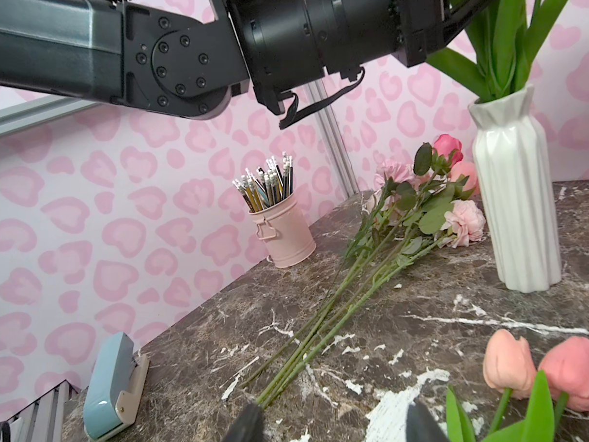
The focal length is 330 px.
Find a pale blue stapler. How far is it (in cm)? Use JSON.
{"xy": [114, 384], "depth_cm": 40.5}
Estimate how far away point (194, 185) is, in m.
0.69
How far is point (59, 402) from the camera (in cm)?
52.6
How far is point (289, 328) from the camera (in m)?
0.45
